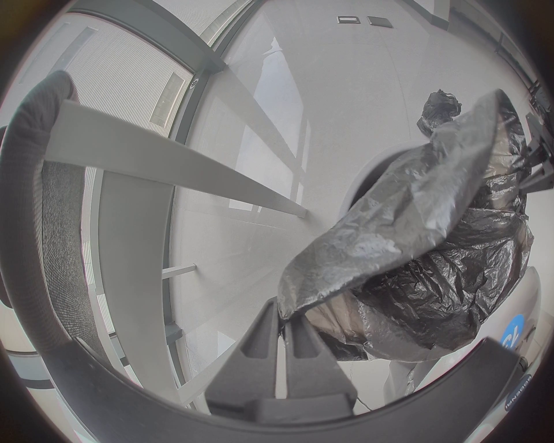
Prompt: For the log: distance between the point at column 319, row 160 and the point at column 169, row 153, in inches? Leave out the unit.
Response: 15.3

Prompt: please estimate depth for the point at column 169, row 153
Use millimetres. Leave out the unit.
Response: 67

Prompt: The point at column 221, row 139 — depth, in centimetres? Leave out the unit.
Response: 52.0

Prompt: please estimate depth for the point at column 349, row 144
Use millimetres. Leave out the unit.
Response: 355

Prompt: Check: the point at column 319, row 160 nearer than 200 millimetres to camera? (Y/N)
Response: N

